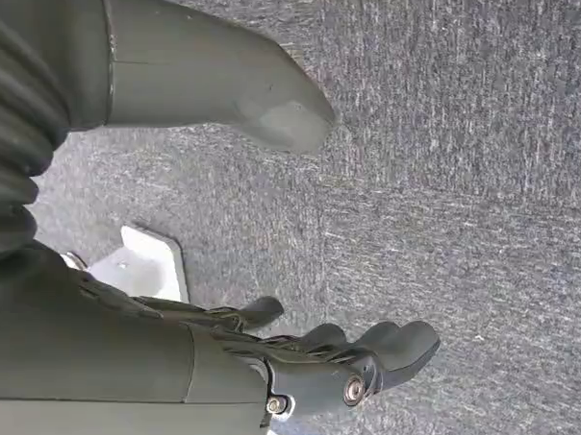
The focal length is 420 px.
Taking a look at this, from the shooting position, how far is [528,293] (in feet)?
2.00

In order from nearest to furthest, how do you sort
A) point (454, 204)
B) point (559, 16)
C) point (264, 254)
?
point (559, 16)
point (454, 204)
point (264, 254)

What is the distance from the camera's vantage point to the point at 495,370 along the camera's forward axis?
27.19 inches

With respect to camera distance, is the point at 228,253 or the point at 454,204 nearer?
the point at 454,204

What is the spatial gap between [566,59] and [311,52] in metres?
0.40

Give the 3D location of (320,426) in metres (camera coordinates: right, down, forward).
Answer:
(0.080, 0.544, 1.065)

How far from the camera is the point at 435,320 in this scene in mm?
741

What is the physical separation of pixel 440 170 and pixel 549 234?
0.18 m

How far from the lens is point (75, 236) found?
1695 mm

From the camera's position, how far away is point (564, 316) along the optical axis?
1.921 ft

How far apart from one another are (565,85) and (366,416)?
31.09 inches

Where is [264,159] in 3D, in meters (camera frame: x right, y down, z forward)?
(-0.054, -0.122, 0.891)

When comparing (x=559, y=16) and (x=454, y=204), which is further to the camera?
(x=454, y=204)

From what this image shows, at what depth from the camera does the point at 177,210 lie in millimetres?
1167

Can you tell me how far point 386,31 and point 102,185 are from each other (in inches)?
43.24

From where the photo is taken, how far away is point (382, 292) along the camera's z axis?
0.80 m

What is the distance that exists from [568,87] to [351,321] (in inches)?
23.07

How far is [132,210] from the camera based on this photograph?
1332 millimetres

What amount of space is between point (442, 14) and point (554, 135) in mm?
228

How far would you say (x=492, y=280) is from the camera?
0.64 m

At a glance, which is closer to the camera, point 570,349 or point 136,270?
point 570,349

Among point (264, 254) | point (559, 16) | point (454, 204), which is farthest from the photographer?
point (264, 254)

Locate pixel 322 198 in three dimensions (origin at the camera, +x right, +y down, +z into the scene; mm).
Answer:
(65, -38, 819)
